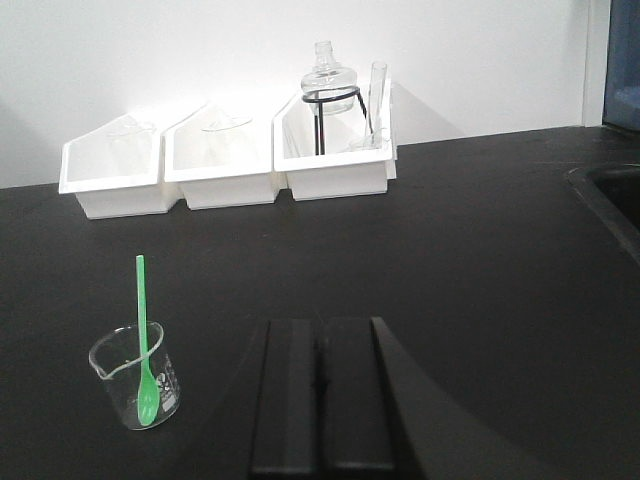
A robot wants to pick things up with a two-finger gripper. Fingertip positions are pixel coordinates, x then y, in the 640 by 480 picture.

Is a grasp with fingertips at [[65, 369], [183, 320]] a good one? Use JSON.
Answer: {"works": true}

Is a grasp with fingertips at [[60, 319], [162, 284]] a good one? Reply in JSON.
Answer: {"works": false, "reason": "off_balance"}

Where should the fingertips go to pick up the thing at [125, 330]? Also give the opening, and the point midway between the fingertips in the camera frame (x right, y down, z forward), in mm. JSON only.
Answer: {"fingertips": [[80, 369], [178, 334]], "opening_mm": 66, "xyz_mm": [-130, 88, 346]}

